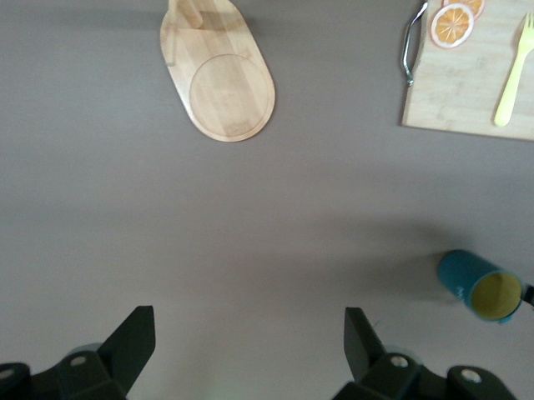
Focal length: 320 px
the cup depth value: 0.516 m
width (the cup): 0.077 m
